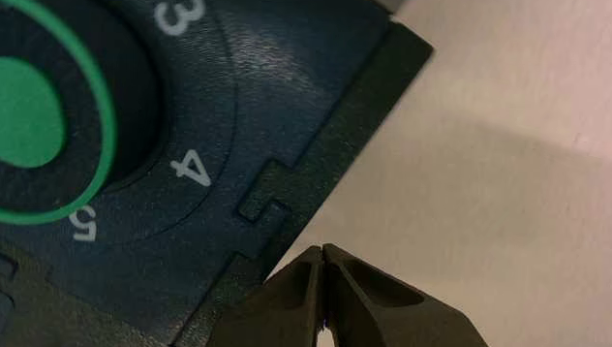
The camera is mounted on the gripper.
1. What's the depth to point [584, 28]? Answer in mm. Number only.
158
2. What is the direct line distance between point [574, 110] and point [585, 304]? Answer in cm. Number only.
9.3
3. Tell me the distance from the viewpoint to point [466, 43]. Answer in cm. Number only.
16.1
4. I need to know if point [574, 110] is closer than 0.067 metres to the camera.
No.
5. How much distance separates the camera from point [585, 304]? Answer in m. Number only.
0.191
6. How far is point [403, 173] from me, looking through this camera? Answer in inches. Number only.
7.0
